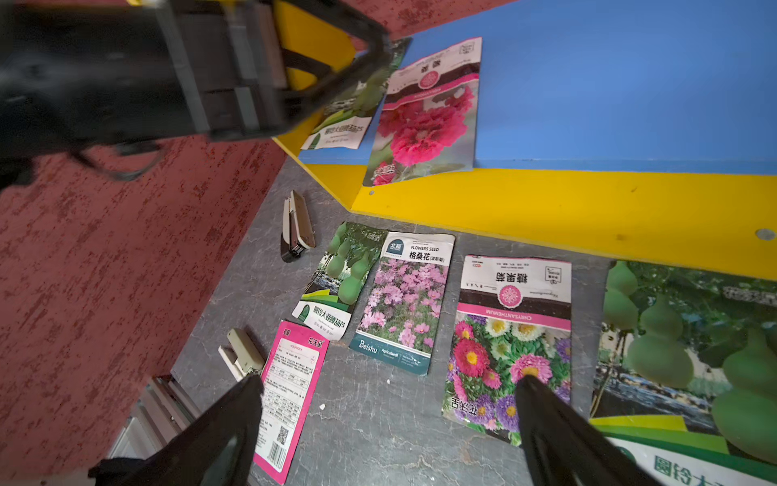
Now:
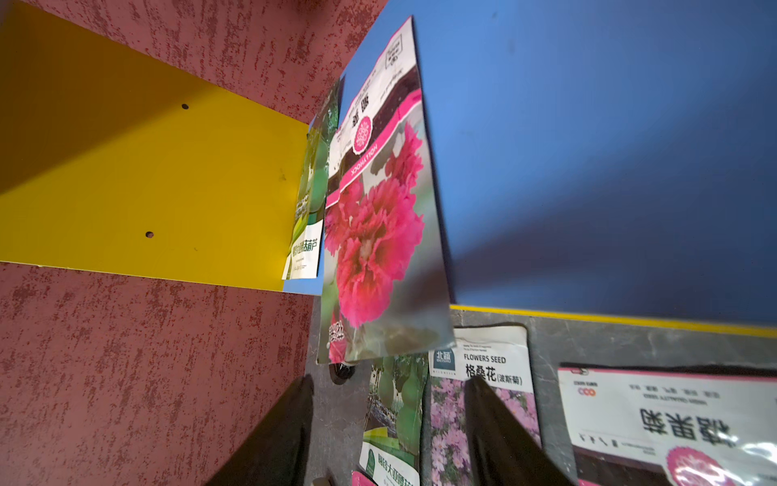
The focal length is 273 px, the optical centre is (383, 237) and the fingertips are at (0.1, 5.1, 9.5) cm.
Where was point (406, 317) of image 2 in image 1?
[449, 159]
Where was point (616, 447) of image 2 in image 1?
[481, 287]
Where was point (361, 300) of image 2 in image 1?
[416, 154]
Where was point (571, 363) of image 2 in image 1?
[473, 254]
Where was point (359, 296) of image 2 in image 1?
[414, 152]
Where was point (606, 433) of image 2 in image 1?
[478, 282]
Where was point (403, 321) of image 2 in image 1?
[447, 161]
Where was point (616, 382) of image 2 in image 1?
[491, 262]
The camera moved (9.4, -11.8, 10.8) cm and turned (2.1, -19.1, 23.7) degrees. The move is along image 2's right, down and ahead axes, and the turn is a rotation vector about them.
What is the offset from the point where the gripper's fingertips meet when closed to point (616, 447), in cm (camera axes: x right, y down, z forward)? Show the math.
Same point in image 1: (481, 287)
Lens distortion: small
Corrected for the turn = (481, 287) rotated by (-2.1, 19.1, -23.7) degrees = (619, 234)
Shift in y = 234 - 447 = -213 px
Pixels from centre = 234 - 237 = -3 px
Depth = (focal length * move down - pixels from centre * move ahead) / shift = (273 * (-11.8) - (-3) * 10.8) / (-213) = (-3221.4 - (-32.4)) / (-213) = -3189 / (-213) = 15.0 cm
Right of the camera ≈ 12.9 cm
Down from the camera ≈ 10.8 cm
Offset = (right, down, depth) - fingertips = (12.9, 10.8, 15.0) - (0.1, 5.1, 9.5) = (12.8, 5.7, 5.5) cm
Would the fingertips close on that exact spot? no
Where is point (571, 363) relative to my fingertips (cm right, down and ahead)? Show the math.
Same point in image 1: (473, 254)
Lens distortion: small
Corrected for the turn = (473, 254) rotated by (-2.1, 19.1, -23.7) degrees = (590, 202)
Shift in y = 202 - 363 = -161 px
Pixels from centre = 202 - 237 = -35 px
Depth = (focal length * move down - pixels from centre * move ahead) / shift = (273 * (-11.8) - (-35) * 10.8) / (-161) = (-3221.4 - (-378)) / (-161) = -2843.4 / (-161) = 17.7 cm
Right of the camera ≈ 12.3 cm
Down from the camera ≈ 7.6 cm
Offset = (right, down, depth) - fingertips = (12.3, 7.6, 17.7) - (0.1, 5.1, 9.5) = (12.2, 2.5, 8.2) cm
Would the fingertips close on that exact spot? no
